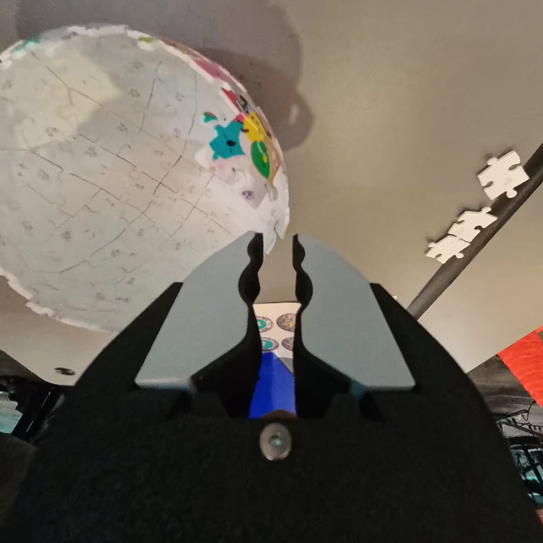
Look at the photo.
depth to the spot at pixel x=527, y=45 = 13 centimeters.
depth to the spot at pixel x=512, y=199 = 20 centimeters.
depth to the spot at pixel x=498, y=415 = 277 centimeters.
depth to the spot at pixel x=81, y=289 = 14 centimeters.
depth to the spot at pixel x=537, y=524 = 4 centimeters.
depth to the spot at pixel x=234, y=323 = 8 centimeters.
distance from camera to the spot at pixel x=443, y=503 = 4 centimeters.
